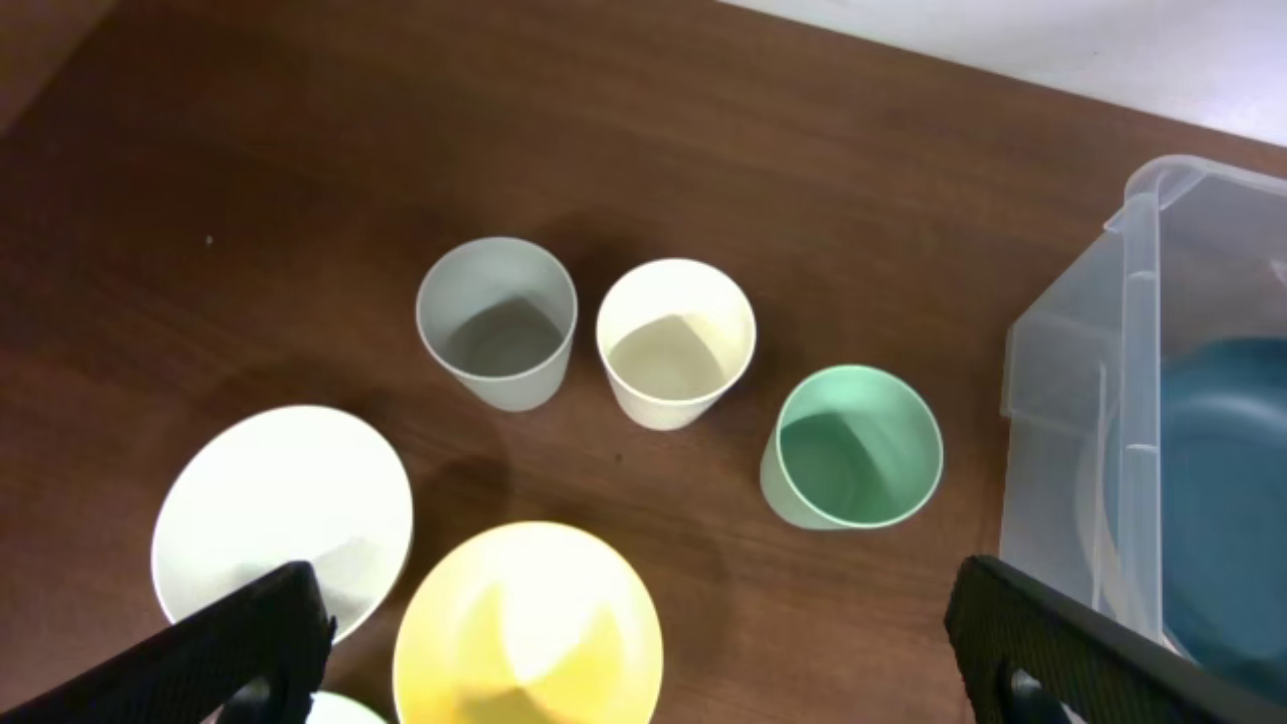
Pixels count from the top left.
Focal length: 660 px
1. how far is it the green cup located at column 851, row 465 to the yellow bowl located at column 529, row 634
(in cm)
19.8
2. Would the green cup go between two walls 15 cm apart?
yes
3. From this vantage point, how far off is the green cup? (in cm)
37.2
